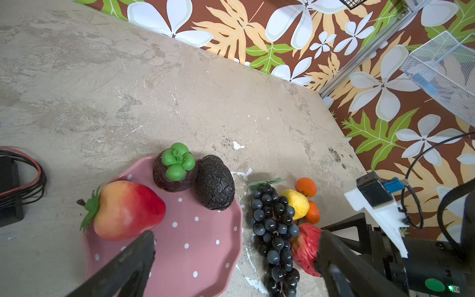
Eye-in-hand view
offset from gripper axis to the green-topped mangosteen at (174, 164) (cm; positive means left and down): (8.0, 2.7)
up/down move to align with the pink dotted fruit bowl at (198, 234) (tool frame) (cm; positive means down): 12.5
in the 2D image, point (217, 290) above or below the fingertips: below
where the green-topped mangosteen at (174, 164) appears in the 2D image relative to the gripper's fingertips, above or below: above
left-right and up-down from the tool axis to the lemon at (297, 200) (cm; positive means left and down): (-11.3, 13.4)
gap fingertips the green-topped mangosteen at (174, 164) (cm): 14.6
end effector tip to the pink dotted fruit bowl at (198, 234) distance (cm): 16.7
